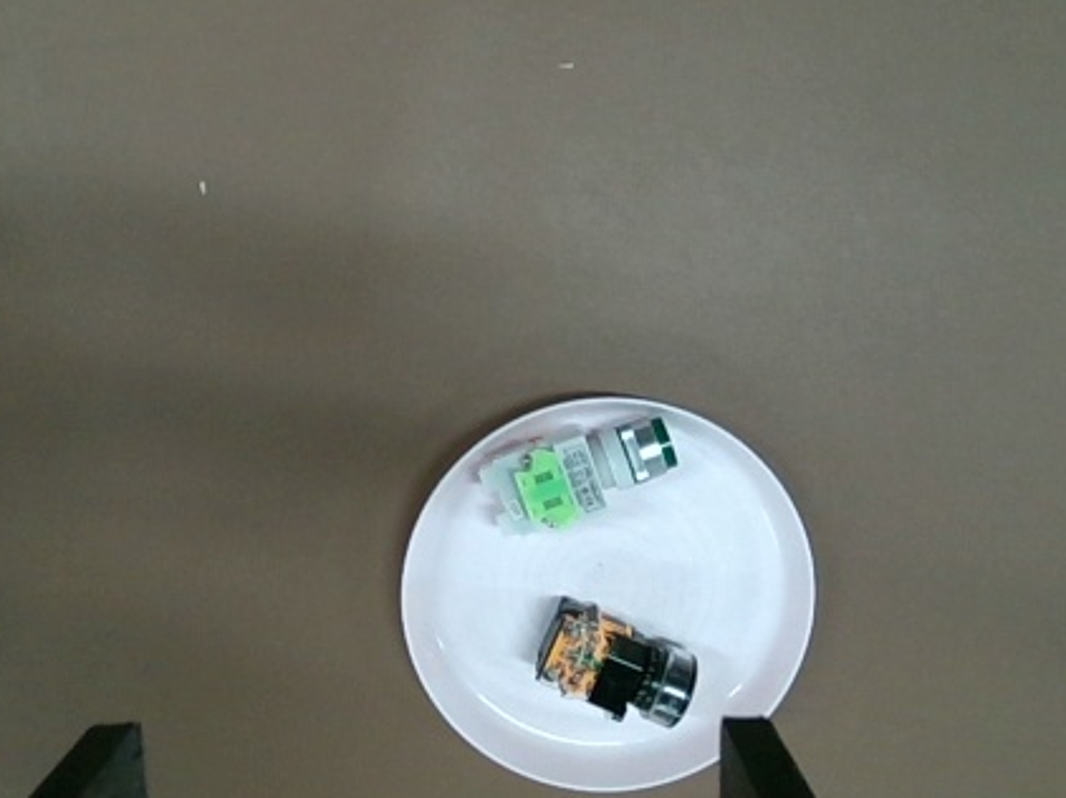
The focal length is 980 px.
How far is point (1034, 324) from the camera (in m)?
0.430
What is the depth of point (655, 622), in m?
0.445
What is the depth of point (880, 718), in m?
0.458
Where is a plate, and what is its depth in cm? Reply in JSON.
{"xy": [695, 554], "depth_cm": 44.0}
